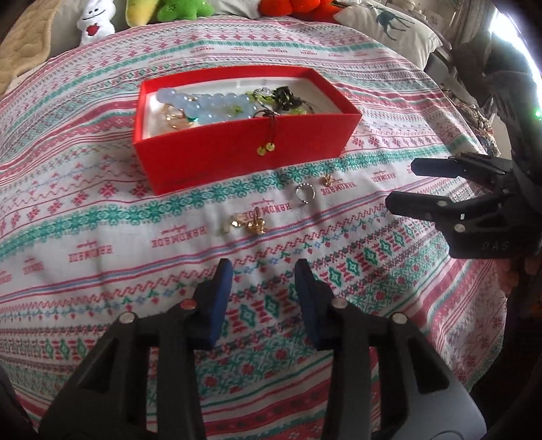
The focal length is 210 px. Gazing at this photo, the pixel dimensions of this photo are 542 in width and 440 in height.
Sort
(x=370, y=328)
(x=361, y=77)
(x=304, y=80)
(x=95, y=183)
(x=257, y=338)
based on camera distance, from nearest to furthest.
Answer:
1. (x=370, y=328)
2. (x=257, y=338)
3. (x=95, y=183)
4. (x=304, y=80)
5. (x=361, y=77)

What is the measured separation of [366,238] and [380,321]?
0.100m

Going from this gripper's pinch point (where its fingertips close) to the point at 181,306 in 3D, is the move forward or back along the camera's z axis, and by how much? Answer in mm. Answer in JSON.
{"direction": "back", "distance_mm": 56}

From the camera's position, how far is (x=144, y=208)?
14.0cm

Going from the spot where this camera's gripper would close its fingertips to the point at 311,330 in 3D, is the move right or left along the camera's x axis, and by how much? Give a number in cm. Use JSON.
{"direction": "right", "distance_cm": 2.0}

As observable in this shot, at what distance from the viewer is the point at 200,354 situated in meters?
0.093

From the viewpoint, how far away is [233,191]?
0.161 meters

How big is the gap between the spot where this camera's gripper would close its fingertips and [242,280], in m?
0.016

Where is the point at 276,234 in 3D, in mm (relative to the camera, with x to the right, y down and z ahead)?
(10, 15, 151)

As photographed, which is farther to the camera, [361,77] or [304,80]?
[361,77]

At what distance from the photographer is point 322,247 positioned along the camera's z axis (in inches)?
6.02

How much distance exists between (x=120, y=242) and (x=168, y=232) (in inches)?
1.43

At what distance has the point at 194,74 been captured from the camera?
0.507 ft

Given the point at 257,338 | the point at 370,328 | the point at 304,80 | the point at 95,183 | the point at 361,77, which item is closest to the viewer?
the point at 370,328

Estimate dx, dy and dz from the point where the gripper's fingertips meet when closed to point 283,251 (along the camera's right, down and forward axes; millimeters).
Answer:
(15, -8, 14)

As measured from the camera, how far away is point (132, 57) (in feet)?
0.753

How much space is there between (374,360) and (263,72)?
0.867 feet

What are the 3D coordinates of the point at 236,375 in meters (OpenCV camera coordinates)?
(-0.014, 0.090, 0.090)

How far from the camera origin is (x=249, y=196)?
0.161 metres

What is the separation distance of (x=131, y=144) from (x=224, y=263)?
0.150m

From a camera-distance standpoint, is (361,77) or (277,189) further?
(361,77)

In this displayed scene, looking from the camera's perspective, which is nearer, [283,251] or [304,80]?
[283,251]

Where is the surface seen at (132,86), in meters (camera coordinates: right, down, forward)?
(-0.164, -0.161, 0.189)

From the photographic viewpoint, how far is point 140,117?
11.9 centimetres

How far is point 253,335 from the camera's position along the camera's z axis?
0.107 metres

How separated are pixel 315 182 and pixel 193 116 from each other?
11.2 cm

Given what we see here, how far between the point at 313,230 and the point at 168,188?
0.117 m
